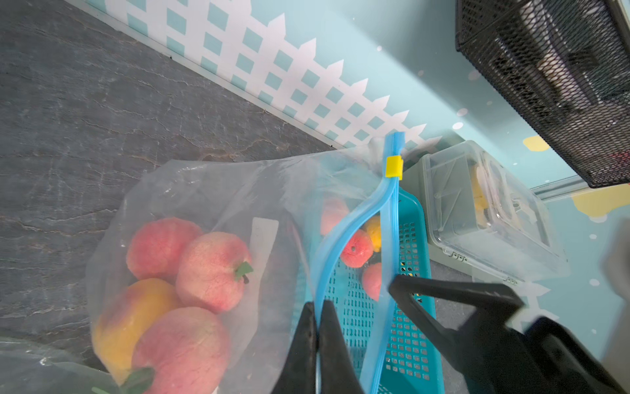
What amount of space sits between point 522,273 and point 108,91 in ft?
3.04

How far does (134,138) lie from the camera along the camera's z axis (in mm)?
325

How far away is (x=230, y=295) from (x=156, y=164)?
0.22 meters

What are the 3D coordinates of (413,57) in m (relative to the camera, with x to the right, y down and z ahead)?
(0.172, -0.223, 0.394)

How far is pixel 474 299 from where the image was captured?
145mm

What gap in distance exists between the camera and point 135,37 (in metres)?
0.39

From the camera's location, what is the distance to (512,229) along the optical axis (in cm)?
42.8

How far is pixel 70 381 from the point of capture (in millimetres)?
224

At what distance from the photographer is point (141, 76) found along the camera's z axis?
1.174 feet

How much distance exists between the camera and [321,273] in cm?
9.0

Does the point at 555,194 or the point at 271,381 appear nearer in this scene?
the point at 271,381

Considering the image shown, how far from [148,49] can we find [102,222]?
0.28m

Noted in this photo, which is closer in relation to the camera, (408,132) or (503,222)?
(503,222)

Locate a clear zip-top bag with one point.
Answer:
(211, 191)

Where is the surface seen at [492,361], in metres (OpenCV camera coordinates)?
(0.115, 0.105, 0.145)

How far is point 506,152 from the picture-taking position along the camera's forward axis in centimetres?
56.6

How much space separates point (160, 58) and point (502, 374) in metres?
0.57

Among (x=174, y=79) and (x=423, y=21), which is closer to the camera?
(x=423, y=21)
